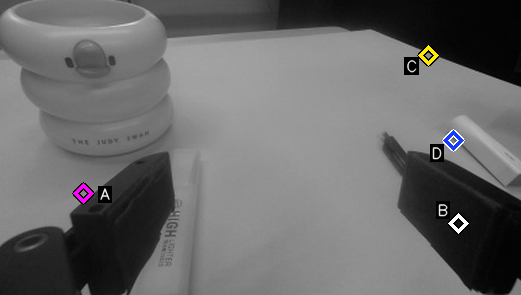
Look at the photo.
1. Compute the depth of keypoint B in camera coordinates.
roughly 7.1 cm
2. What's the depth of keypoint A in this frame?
roughly 18.6 cm
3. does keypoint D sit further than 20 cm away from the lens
yes
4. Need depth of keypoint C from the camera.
roughly 55.7 cm
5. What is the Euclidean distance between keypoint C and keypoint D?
roughly 34.2 cm
